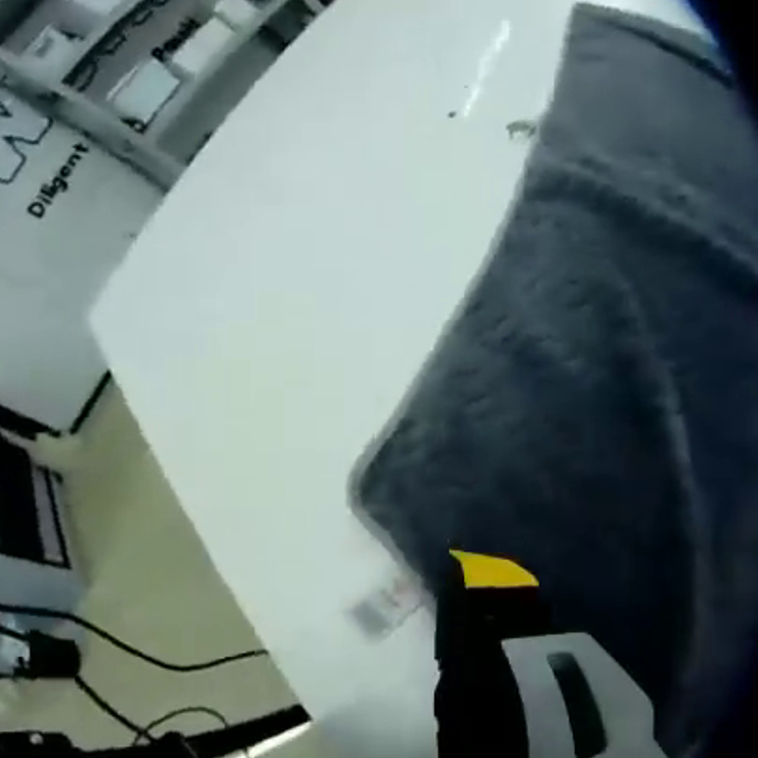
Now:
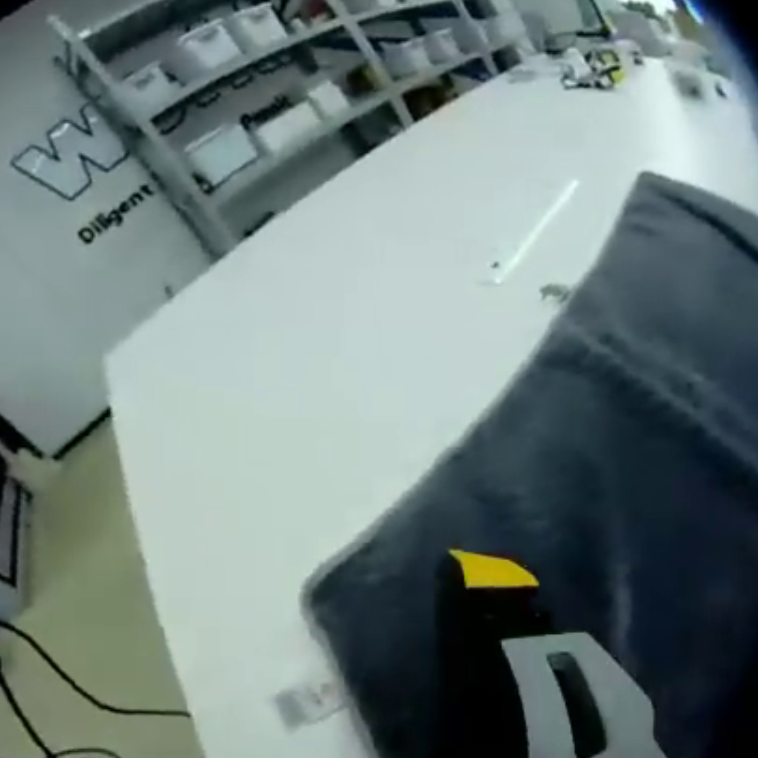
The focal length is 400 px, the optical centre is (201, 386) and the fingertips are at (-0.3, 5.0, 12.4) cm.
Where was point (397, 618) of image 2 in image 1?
[455, 494]
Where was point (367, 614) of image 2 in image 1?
[423, 496]
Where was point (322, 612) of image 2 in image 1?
[375, 506]
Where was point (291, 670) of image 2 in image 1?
[358, 577]
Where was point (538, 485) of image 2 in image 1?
[560, 324]
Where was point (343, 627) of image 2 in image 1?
[401, 517]
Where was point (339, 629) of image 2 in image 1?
[397, 520]
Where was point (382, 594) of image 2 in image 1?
[433, 468]
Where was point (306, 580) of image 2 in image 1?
[349, 476]
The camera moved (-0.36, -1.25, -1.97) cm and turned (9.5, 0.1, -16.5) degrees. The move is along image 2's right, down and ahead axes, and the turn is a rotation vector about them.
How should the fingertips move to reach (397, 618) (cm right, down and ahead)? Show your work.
Same point in image 1: (455, 494)
Lens distortion: too large to triangulate
Estimated depth: about 18.8 cm
Right of the camera: about 11.7 cm
Down from the camera: about 13.9 cm
Offset = (right, down, depth) - fingertips = (11.7, 13.9, 18.8) - (-0.3, 5.0, 12.4) = (12.0, 8.9, 6.4) cm
Is that point where the fingertips would close? no
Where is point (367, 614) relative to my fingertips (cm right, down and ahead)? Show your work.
Same point in image 1: (423, 496)
Lens distortion: too large to triangulate
Estimated depth: about 20.1 cm
Right of the camera: about 10.2 cm
Down from the camera: about 14.1 cm
Offset = (right, down, depth) - fingertips = (10.2, 14.1, 20.1) - (-0.3, 5.0, 12.4) = (10.5, 9.1, 7.7) cm
Is that point where the fingertips would close? no
